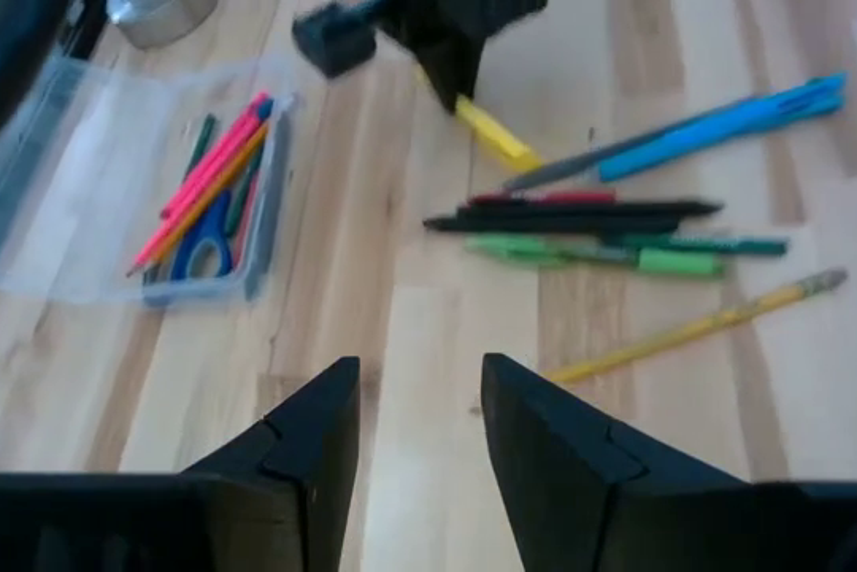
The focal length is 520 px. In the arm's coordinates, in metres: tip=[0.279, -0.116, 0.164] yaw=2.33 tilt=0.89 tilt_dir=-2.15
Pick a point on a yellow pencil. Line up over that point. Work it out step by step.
Yellow pencil: pixel (822, 283)
Spot straight below the gripper: (494, 491)
Gap right in the picture ≈ 0.170 m
Gap up in the picture ≈ 0.087 m
Picture right, in the arm's axes = (cos(yaw), sin(yaw)) = (cos(2.33), sin(2.33)) = (-0.688, 0.725)
Picture up, in the arm's axes = (-sin(yaw), cos(yaw)) = (-0.725, -0.688)
Move = gap right × picture right + gap up × picture up = 0.170 × (-0.688, 0.725) + 0.087 × (-0.725, -0.688) = (-0.180, 0.063) m
New position = tip + move = (0.279, -0.116) + (-0.180, 0.063) = (0.099, -0.053) m
Distance to move = √((-0.180)² + 0.063²) = 0.191 m
Lined up before the move (within 0.02 m)? 0.191 ≥ 0.02, so no
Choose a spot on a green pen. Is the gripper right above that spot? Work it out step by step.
Green pen: pixel (687, 243)
Spot straight below the gripper: (494, 491)
Gap right in the picture ≈ 0.116 m
Gap up in the picture ≈ 0.118 m
Picture right, in the arm's axes = (cos(yaw), sin(yaw)) = (cos(2.33), sin(2.33)) = (-0.688, 0.725)
Picture up, in the arm's axes = (-sin(yaw), cos(yaw)) = (-0.725, -0.688)
Move = gap right × picture right + gap up × picture up = 0.116 × (-0.688, 0.725) + 0.118 × (-0.725, -0.688) = (-0.165, 0.003) m
New position = tip + move = (0.279, -0.116) + (-0.165, 0.003) = (0.114, -0.113) m
Distance to move = √((-0.165)² + 0.003²) = 0.165 m
Lined up (within 0.02 m)? 0.165 ≥ 0.02, so no
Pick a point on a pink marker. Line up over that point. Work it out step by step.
Pink marker: pixel (222, 151)
Spot straight below the gripper: (494, 491)
Gap right in the picture ≈ -0.184 m
Gap up in the picture ≈ 0.262 m
Picture right, in the arm's axes = (cos(yaw), sin(yaw)) = (cos(2.33), sin(2.33)) = (-0.688, 0.725)
Picture up, in the arm's axes = (-sin(yaw), cos(yaw)) = (-0.725, -0.688)
Move = gap right × picture right + gap up × picture up = -0.184 × (-0.688, 0.725) + 0.262 × (-0.725, -0.688) = (-0.063, -0.314) m
New position = tip + move = (0.279, -0.116) + (-0.063, -0.314) = (0.216, -0.430) m
Distance to move = √((-0.063)² + (-0.314)²) = 0.320 m
Lined up before the move (within 0.02 m)? 0.320 ≥ 0.02, so no
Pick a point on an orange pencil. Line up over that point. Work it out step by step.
Orange pencil: pixel (180, 220)
Spot straight below the gripper: (494, 491)
Gap right in the picture ≈ -0.213 m
Gap up in the picture ≈ 0.202 m
Picture right, in the arm's axes = (cos(yaw), sin(yaw)) = (cos(2.33), sin(2.33)) = (-0.688, 0.725)
Picture up, in the arm's axes = (-sin(yaw), cos(yaw)) = (-0.725, -0.688)
Move = gap right × picture right + gap up × picture up = -0.213 × (-0.688, 0.725) + 0.202 × (-0.725, -0.688) = (0.000, -0.293) m
New position = tip + move = (0.279, -0.116) + (0.000, -0.293) = (0.279, -0.409) m
Distance to move = √(0.000² + (-0.293)²) = 0.293 m
Lined up before the move (within 0.02 m)? 0.293 ≥ 0.02, so no
